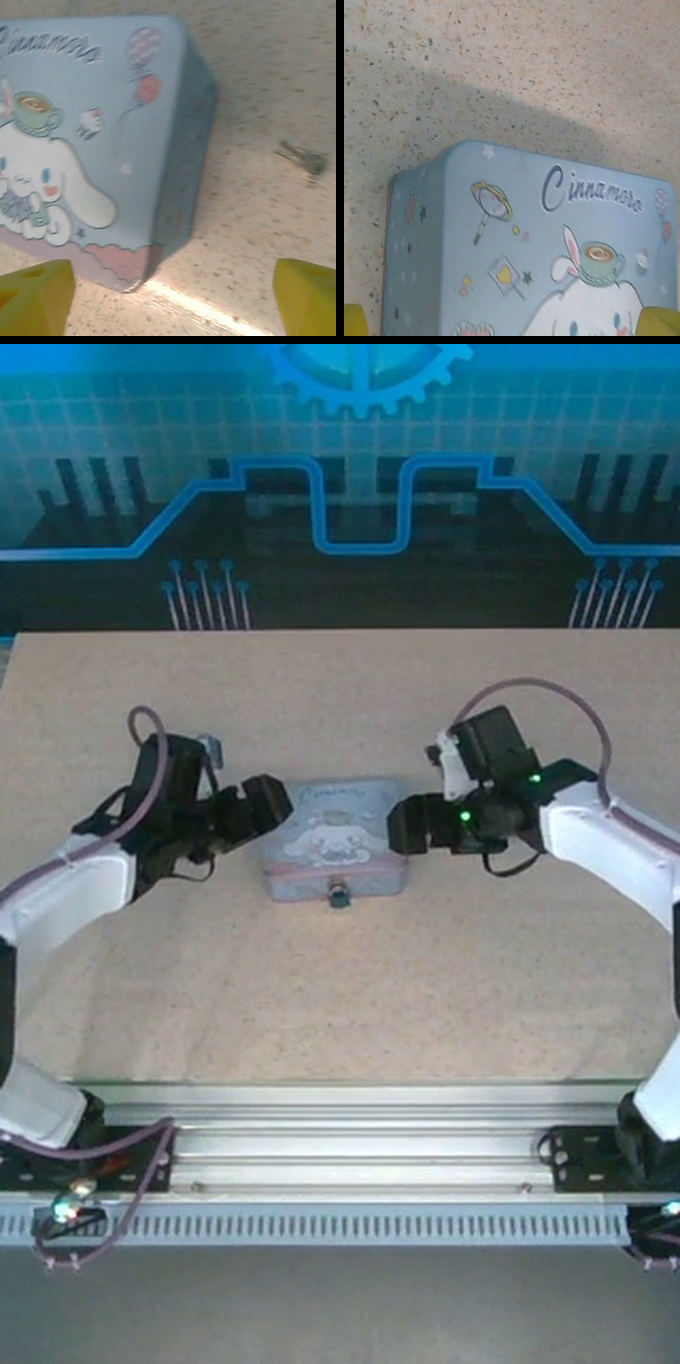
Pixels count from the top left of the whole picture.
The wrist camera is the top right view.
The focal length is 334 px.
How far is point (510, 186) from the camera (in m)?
0.142
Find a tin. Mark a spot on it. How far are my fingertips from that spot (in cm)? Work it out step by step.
Where the fingertips would meet: pixel (500, 322), depth ≈ 9.3 cm
Tin: pixel (530, 252), depth ≈ 14.6 cm
Forward = object depth - fingertip depth = 14.6 - 9.3 = 5.3 cm
Right of the fingertips ≈ 1.4 cm
Down from the fingertips ≈ -1.1 cm
Total distance = sqrt(forward^2 + right^2 + down^2) = sqrt(5.3^2 + 1.4^2 + (-1.1)^2) = 5.6 cm
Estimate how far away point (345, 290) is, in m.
0.170
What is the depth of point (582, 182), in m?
0.169
